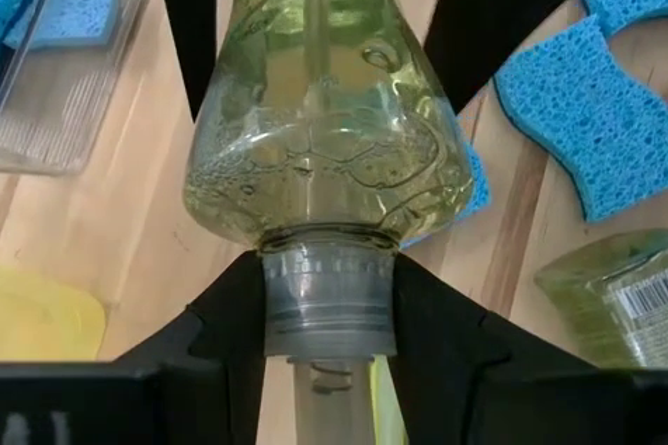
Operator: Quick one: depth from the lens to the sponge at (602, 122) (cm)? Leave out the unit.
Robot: 25.7
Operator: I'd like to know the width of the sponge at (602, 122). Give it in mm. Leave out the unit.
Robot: 64
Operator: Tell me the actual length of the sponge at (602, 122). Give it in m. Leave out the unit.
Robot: 0.105
